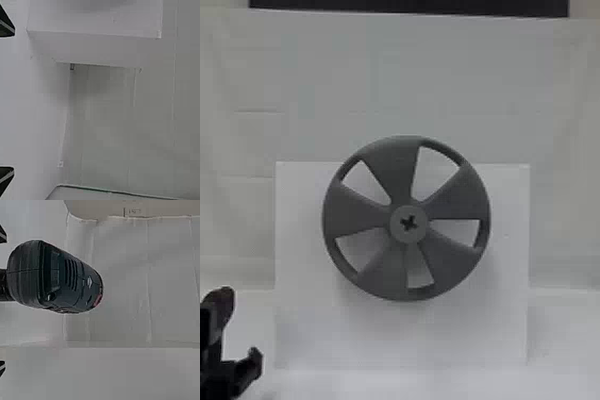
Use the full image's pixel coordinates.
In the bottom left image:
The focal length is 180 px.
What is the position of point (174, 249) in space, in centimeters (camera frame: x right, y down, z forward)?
(38.0, -25.8, 94.5)

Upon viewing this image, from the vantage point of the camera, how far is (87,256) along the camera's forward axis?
3.083ft

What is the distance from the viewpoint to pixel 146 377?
261 millimetres

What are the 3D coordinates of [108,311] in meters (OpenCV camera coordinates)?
(0.041, 0.054, 0.878)

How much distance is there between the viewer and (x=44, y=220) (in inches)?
22.68

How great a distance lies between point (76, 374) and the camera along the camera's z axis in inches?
10.29

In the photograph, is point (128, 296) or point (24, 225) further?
point (128, 296)

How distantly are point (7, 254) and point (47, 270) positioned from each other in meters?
0.280

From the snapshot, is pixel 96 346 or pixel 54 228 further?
pixel 54 228

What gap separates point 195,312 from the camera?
875 millimetres

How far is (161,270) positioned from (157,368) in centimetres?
73.8

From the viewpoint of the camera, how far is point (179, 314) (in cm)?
87.3

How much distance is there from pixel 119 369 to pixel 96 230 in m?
0.856

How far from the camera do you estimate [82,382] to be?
0.851 feet

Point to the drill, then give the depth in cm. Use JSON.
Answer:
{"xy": [56, 278], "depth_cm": 11.2}

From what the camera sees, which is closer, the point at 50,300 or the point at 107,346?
the point at 50,300

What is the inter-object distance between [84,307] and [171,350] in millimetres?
173

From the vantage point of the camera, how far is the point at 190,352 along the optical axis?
0.267 metres
